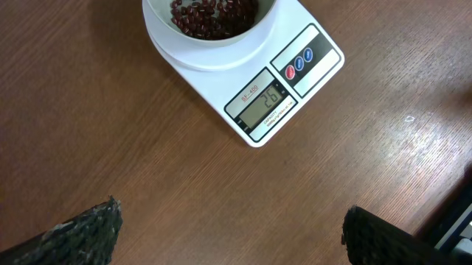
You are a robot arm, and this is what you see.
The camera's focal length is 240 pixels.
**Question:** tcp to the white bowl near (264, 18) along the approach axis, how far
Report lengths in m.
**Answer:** 0.16 m.

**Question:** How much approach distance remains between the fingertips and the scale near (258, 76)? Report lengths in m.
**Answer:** 0.20 m.

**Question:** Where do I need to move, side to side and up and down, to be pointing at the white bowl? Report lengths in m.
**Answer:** 0.02 m to the right, 0.07 m up.

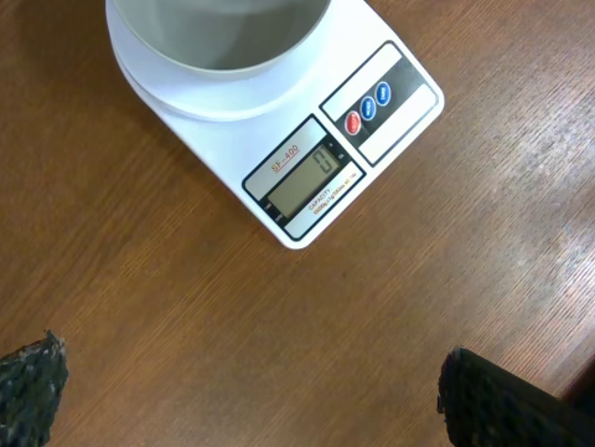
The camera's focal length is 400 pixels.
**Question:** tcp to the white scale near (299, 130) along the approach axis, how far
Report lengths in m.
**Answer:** 0.20 m.

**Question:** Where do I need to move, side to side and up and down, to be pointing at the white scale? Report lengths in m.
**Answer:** 0.03 m to the right, 0.01 m up.

